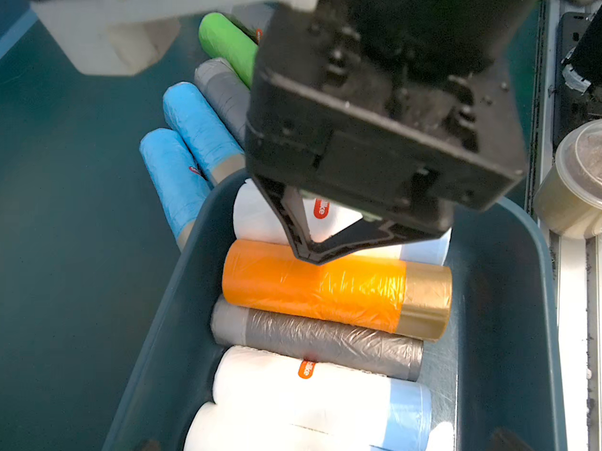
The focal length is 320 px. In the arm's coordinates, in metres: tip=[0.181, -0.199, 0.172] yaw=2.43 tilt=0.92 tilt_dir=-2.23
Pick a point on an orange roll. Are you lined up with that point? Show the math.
Orange roll: pixel (313, 283)
Spot straight below the gripper: (333, 430)
Offset right in the image ≈ -0.009 m
Offset up in the image ≈ 0.079 m
Image right, in the arm's axes = (cos(yaw), sin(yaw)) = (cos(2.43), sin(2.43)) = (-0.757, 0.653)
Image up, in the arm's axes = (-sin(yaw), cos(yaw)) = (-0.653, -0.757)
Move = offset right * image right + offset up * image up = -0.009 * (-0.757, 0.653) + 0.079 * (-0.653, -0.757) = (-0.045, -0.066) m
Goal = tip + move = (0.181, -0.199) + (-0.045, -0.066) = (0.136, -0.265) m
Distance to move = sqrt((-0.045)^2 + (-0.066)^2) = 0.080 m
Lined up (within 0.02 m)? 0.080 >= 0.02, so no
